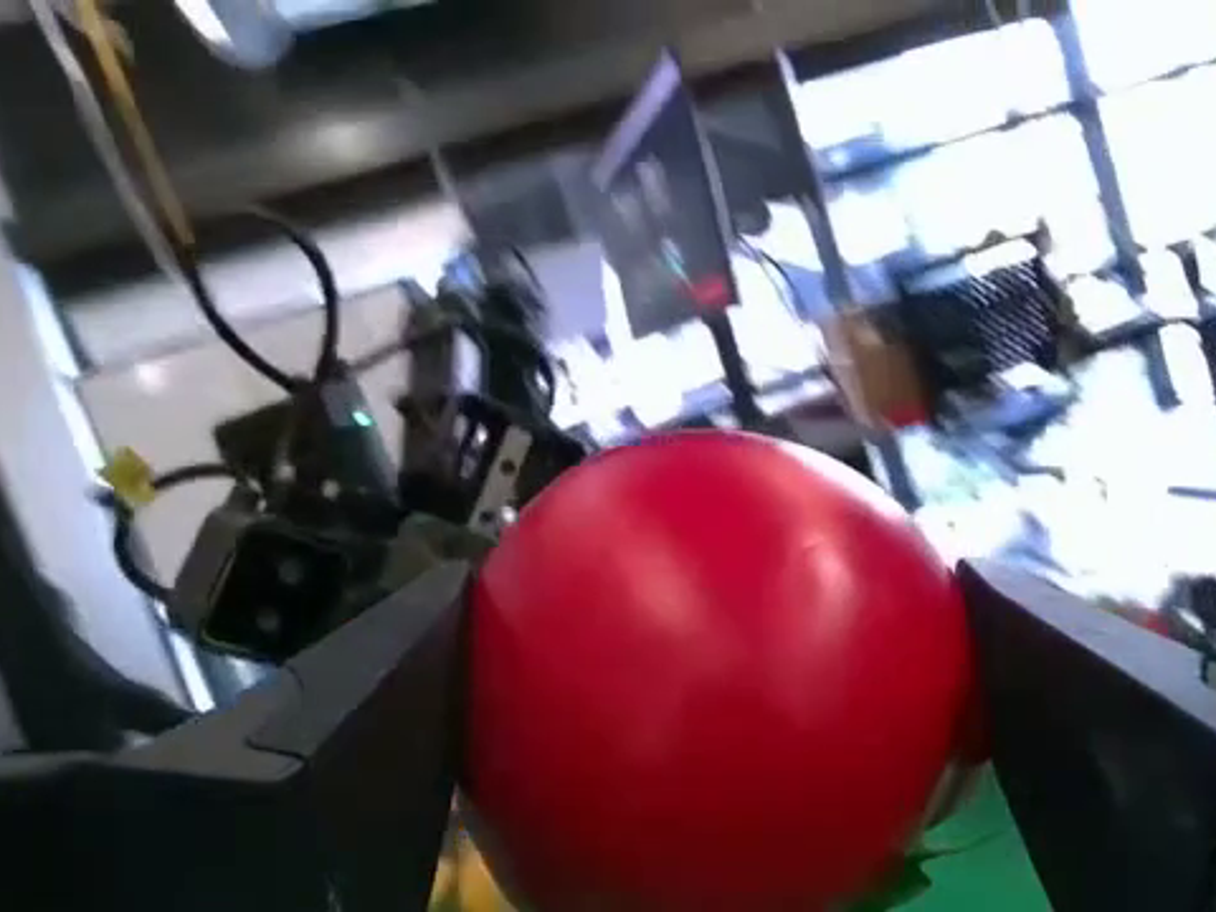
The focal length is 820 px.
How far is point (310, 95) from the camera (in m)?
3.351
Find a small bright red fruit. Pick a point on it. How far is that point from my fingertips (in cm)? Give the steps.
Where the fingertips would meet: at (739, 593), depth ≈ 10.9 cm
Small bright red fruit: at (723, 670), depth ≈ 8.6 cm
Ahead = object depth - fingertip depth = 8.6 - 10.9 = -2.3 cm
Right of the fingertips ≈ -0.4 cm
Down from the fingertips ≈ 0.4 cm
Straight-line distance = sqrt(ahead^2 + right^2 + down^2) = sqrt((-2.3)^2 + (-0.4)^2 + 0.4^2) = 2.4 cm
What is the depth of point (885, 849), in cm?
8.9
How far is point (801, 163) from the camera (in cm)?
379.0
